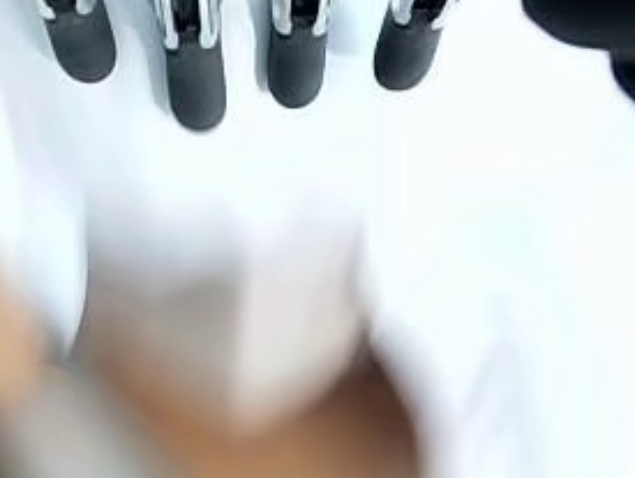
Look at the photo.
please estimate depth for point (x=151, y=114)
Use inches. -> 7 inches.
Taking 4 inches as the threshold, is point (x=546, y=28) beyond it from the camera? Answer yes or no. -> No.
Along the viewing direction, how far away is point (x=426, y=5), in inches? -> 6 inches.
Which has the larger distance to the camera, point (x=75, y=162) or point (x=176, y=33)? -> Point (x=75, y=162).
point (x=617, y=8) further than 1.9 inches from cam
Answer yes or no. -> Yes.
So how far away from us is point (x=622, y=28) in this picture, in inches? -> 3 inches.
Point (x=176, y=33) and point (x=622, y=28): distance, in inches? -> 4 inches.
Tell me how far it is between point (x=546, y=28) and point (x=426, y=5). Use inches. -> 3 inches.
